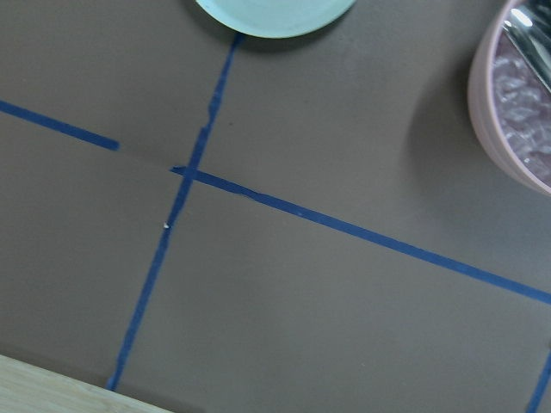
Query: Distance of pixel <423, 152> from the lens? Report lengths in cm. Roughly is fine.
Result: 39
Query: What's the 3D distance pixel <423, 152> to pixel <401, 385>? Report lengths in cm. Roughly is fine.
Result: 23
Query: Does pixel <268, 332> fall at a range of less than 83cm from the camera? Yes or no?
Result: yes
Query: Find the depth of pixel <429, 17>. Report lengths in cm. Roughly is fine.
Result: 38
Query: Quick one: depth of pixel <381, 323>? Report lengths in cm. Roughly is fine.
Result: 39
